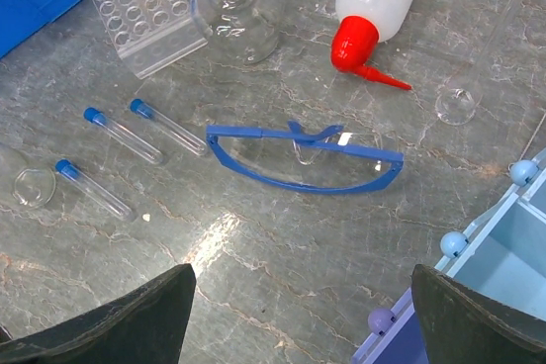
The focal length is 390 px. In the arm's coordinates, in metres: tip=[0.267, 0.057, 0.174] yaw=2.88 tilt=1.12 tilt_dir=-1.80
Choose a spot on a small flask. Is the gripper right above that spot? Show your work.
Small flask: pixel (236, 16)
Where the gripper would land: (318, 299)
Offset right in the image ≈ -0.060 m
Offset up in the image ≈ 0.222 m
Image right, in the arm's axes = (cos(yaw), sin(yaw)) = (cos(2.88), sin(2.88)) = (-0.966, 0.259)
Image up, in the arm's axes = (-sin(yaw), cos(yaw)) = (-0.259, -0.966)
Move = offset right * image right + offset up * image up = -0.060 * (-0.966, 0.259) + 0.222 * (-0.259, -0.966) = (0.000, -0.230) m
Goal = tip + move = (0.267, 0.057) + (0.000, -0.230) = (0.267, -0.173) m
Distance to move = sqrt(0.000^2 + (-0.230)^2) = 0.230 m
Lined up (within 0.02 m)? 0.230 >= 0.02, so no
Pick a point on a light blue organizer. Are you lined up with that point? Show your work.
Light blue organizer: pixel (544, 251)
Where the gripper would land: (318, 299)
Offset right in the image ≈ 0.157 m
Offset up in the image ≈ 0.026 m
Image right, in the arm's axes = (cos(yaw), sin(yaw)) = (cos(2.88), sin(2.88)) = (-0.966, 0.259)
Image up, in the arm's axes = (-sin(yaw), cos(yaw)) = (-0.259, -0.966)
Move = offset right * image right + offset up * image up = 0.157 * (-0.966, 0.259) + 0.026 * (-0.259, -0.966) = (-0.158, 0.016) m
Goal = tip + move = (0.267, 0.057) + (-0.158, 0.016) = (0.109, 0.073) m
Distance to move = sqrt((-0.158)^2 + 0.016^2) = 0.159 m
Lined up (within 0.02 m)? 0.159 >= 0.02, so no
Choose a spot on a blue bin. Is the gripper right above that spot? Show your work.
Blue bin: pixel (24, 8)
Where the gripper would land: (318, 299)
Offset right in the image ≈ -0.268 m
Offset up in the image ≈ 0.267 m
Image right, in the arm's axes = (cos(yaw), sin(yaw)) = (cos(2.88), sin(2.88)) = (-0.966, 0.259)
Image up, in the arm's axes = (-sin(yaw), cos(yaw)) = (-0.259, -0.966)
Move = offset right * image right + offset up * image up = -0.268 * (-0.966, 0.259) + 0.267 * (-0.259, -0.966) = (0.190, -0.327) m
Goal = tip + move = (0.267, 0.057) + (0.190, -0.327) = (0.457, -0.270) m
Distance to move = sqrt(0.190^2 + (-0.327)^2) = 0.378 m
Lined up (within 0.02 m)? 0.378 >= 0.02, so no
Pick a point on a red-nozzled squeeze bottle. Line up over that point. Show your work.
Red-nozzled squeeze bottle: pixel (371, 11)
Where the gripper would land: (318, 299)
Offset right in the image ≈ 0.048 m
Offset up in the image ≈ 0.221 m
Image right, in the arm's axes = (cos(yaw), sin(yaw)) = (cos(2.88), sin(2.88)) = (-0.966, 0.259)
Image up, in the arm's axes = (-sin(yaw), cos(yaw)) = (-0.259, -0.966)
Move = offset right * image right + offset up * image up = 0.048 * (-0.966, 0.259) + 0.221 * (-0.259, -0.966) = (-0.104, -0.201) m
Goal = tip + move = (0.267, 0.057) + (-0.104, -0.201) = (0.163, -0.144) m
Distance to move = sqrt((-0.104)^2 + (-0.201)^2) = 0.226 m
Lined up before the move (within 0.02 m)? 0.226 >= 0.02, so no
